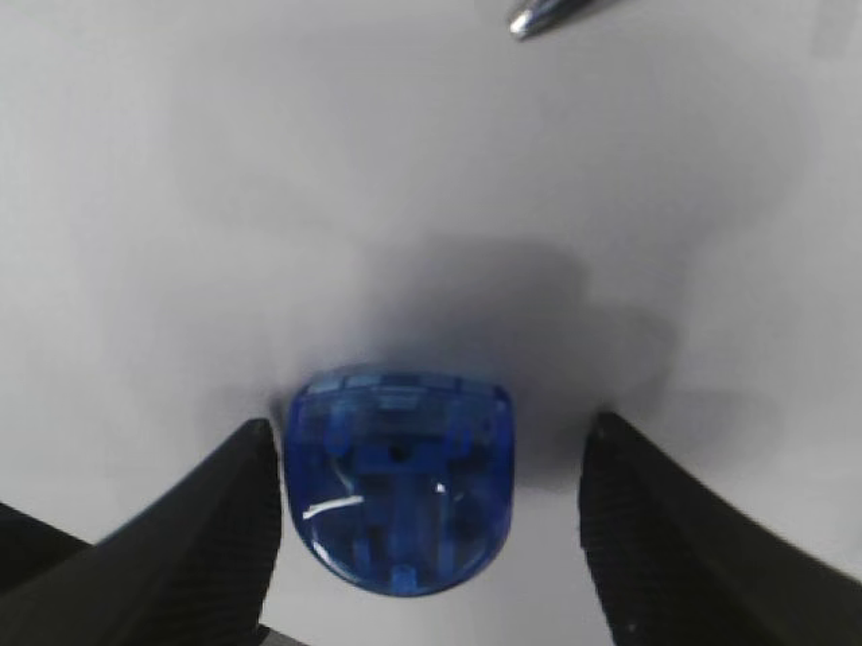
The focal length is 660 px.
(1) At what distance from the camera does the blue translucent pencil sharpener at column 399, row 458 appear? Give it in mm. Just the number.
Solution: 105
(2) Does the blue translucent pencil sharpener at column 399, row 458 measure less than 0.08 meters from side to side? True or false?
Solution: true
